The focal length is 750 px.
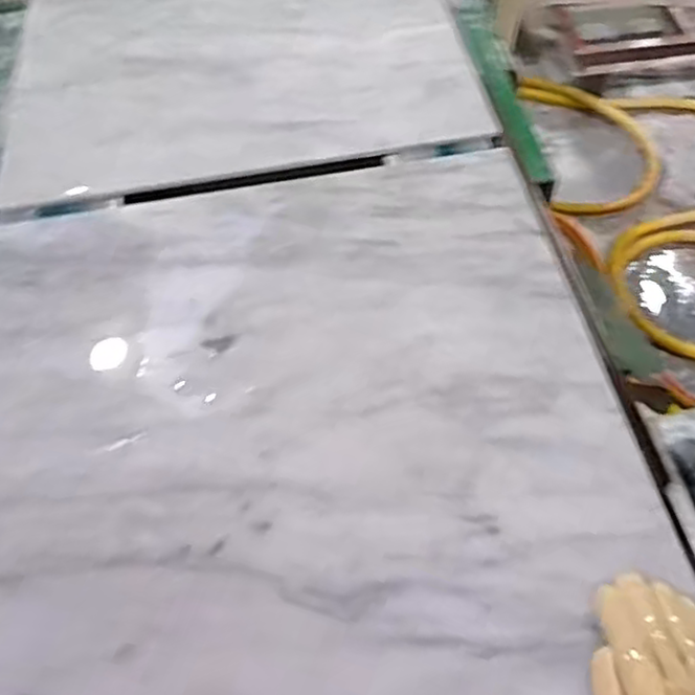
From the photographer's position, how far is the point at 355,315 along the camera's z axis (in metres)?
0.775

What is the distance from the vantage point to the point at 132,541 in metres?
0.680

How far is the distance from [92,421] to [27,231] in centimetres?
27.1

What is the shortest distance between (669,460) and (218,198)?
0.568 m

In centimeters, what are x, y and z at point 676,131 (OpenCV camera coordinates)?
(90.4, -59.2, 190.9)

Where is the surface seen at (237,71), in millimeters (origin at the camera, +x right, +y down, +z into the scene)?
(-147, -374, 1014)

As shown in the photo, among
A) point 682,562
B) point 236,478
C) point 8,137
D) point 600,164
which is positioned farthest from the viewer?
point 600,164

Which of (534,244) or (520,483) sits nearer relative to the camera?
(520,483)

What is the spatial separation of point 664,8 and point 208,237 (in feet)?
5.593

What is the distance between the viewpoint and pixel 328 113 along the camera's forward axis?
0.978 metres

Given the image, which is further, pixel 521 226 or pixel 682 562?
pixel 521 226

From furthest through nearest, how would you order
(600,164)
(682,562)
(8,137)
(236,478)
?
(600,164)
(8,137)
(236,478)
(682,562)

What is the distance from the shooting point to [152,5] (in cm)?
109.5

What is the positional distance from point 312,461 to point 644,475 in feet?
0.961

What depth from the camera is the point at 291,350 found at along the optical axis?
0.765m

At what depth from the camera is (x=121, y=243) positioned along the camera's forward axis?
0.862 meters

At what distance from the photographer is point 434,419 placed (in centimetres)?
70.6

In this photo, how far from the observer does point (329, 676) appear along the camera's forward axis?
601mm

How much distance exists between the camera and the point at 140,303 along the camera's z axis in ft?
2.651

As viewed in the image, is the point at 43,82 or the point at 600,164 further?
the point at 600,164

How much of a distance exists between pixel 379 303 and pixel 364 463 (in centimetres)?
17.2

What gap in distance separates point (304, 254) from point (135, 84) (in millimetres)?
367

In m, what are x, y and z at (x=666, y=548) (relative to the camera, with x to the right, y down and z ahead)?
(0.266, 0.167, 0.618)
